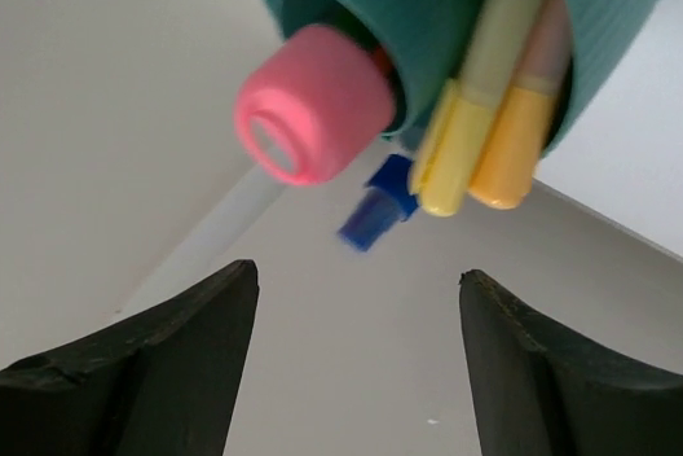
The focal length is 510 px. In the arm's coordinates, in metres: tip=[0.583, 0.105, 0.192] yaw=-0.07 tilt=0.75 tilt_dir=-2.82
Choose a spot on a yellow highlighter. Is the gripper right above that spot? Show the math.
Yellow highlighter: pixel (470, 100)
Spot straight below the gripper: (463, 158)
Error right in the image: about -0.009 m
Error up in the image: about 0.010 m
Image right, in the arm's axes = (cos(yaw), sin(yaw)) = (cos(-0.07), sin(-0.07)) = (0.998, -0.070)
Image up, in the arm's axes = (-sin(yaw), cos(yaw)) = (0.070, 0.998)
Move = error right * image right + error up * image up = -0.009 * (0.998, -0.070) + 0.010 * (0.070, 0.998) = (-0.008, 0.011) m
Target = tip + move = (0.583, 0.105) + (-0.008, 0.011) = (0.575, 0.116) m
Distance to move = sqrt((-0.008)^2 + 0.011^2) = 0.014 m
Lined up (within 0.02 m)? 0.014 < 0.02, so yes
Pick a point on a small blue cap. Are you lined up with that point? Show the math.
Small blue cap: pixel (386, 204)
Spot straight below the gripper: (463, 158)
Error right in the image: about -0.017 m
Error up in the image: about -0.028 m
Image right, in the arm's axes = (cos(yaw), sin(yaw)) = (cos(-0.07), sin(-0.07)) = (0.998, -0.070)
Image up, in the arm's axes = (-sin(yaw), cos(yaw)) = (0.070, 0.998)
Move = error right * image right + error up * image up = -0.017 * (0.998, -0.070) + (-0.028) * (0.070, 0.998) = (-0.019, -0.027) m
Target = tip + move = (0.583, 0.105) + (-0.019, -0.027) = (0.564, 0.078) m
Distance to move = sqrt((-0.019)^2 + (-0.027)^2) = 0.033 m
Lined up (within 0.02 m)? 0.033 >= 0.02, so no
